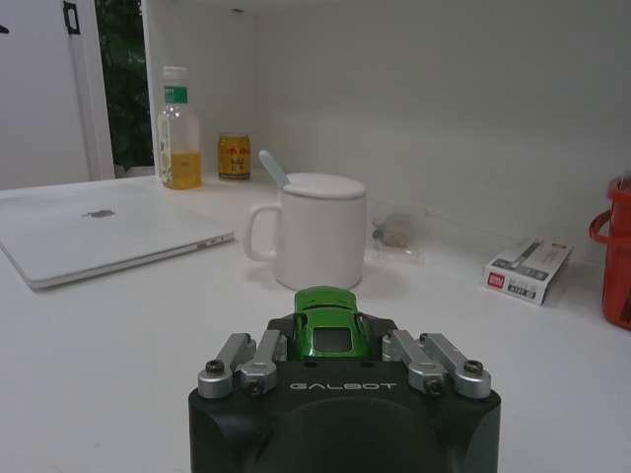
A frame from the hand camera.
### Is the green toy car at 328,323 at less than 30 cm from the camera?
Yes

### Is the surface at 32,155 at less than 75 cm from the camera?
No

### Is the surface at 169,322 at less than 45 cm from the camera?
Yes

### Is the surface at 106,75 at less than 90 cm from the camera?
No

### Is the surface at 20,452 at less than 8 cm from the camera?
No

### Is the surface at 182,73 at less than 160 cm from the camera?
Yes

